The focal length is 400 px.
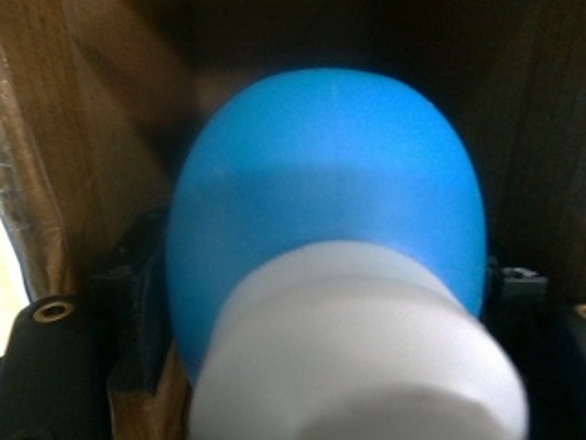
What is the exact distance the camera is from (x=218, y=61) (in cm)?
20.4

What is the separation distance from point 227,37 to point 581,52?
6.51 inches

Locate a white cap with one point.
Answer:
[356, 352]

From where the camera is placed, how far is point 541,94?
0.084m

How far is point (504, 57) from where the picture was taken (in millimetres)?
95

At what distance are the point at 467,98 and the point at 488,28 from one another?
0.020 meters

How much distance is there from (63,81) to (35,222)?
23 mm

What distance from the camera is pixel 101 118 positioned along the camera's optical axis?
0.243ft

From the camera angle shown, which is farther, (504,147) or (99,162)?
(504,147)

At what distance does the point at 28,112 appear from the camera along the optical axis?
5.9 cm

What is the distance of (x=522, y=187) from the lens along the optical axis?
0.077m

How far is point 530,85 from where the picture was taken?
87 millimetres

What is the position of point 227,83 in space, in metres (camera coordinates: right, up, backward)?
(-0.035, 0.072, -0.209)

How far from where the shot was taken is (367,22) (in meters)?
0.201

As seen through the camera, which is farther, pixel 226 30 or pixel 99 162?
pixel 226 30

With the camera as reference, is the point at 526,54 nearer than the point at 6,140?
No

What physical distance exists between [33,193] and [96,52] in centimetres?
3.1

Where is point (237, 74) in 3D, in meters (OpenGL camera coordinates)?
(-0.030, 0.077, -0.208)
